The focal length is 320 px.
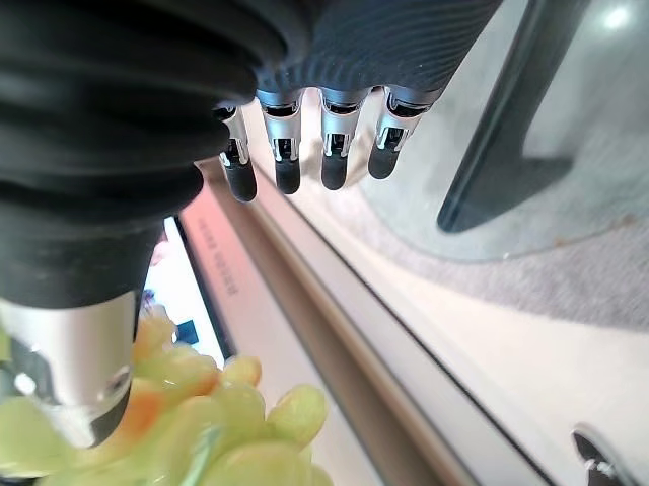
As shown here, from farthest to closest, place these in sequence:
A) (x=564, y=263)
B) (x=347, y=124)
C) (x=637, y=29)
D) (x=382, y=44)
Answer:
1. (x=564, y=263)
2. (x=637, y=29)
3. (x=347, y=124)
4. (x=382, y=44)

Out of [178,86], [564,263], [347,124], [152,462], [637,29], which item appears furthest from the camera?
[564,263]

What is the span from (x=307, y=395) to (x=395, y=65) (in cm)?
11.8

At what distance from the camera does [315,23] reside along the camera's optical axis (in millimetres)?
62

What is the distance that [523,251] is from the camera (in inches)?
35.72

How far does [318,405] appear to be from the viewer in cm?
13.0

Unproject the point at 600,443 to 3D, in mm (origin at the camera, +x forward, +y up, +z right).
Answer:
(901, -530, 827)

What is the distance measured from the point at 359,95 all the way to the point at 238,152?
103 mm

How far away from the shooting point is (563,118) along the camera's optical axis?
15.36 inches

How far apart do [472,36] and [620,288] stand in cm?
94.8

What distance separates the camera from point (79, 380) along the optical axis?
0.200 feet

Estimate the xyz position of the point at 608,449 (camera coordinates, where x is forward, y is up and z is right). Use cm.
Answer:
(89.0, -53.9, 84.3)

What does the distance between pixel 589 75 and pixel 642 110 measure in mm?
65

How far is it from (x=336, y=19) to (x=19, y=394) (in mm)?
138

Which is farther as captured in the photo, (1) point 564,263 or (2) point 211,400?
(1) point 564,263

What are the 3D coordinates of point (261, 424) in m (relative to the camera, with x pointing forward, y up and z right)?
(0.121, -0.063, -0.018)

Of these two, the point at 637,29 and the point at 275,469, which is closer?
the point at 275,469

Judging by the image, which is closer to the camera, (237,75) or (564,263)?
(237,75)

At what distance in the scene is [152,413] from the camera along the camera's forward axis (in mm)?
113

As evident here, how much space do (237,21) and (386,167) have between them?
0.462 ft

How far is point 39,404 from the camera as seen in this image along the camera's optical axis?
63 mm

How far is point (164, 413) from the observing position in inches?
4.51

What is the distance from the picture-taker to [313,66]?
7.4cm
